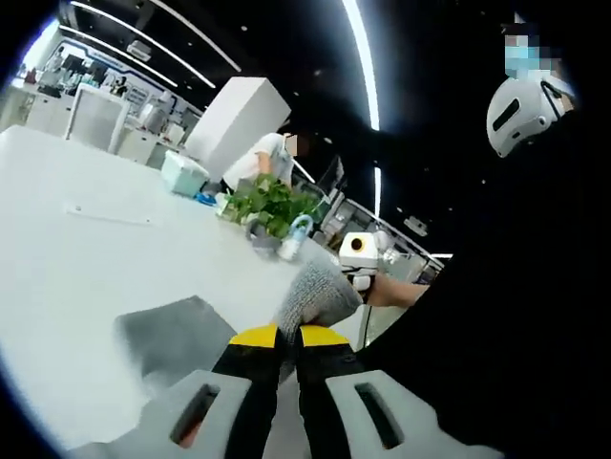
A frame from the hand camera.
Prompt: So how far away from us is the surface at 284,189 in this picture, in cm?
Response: ~82 cm

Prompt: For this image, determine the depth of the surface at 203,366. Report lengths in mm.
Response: ~195 mm

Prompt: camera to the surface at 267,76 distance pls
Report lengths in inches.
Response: ~112 in

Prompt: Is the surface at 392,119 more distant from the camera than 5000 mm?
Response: No

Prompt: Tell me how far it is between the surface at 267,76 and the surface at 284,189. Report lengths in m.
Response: ~3.35 m

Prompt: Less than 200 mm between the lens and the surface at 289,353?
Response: Yes

